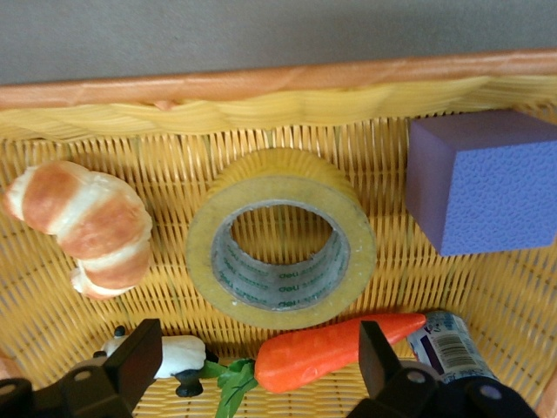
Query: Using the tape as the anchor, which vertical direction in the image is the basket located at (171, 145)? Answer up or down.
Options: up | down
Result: up
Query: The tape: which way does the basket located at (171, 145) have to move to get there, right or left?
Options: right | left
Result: right
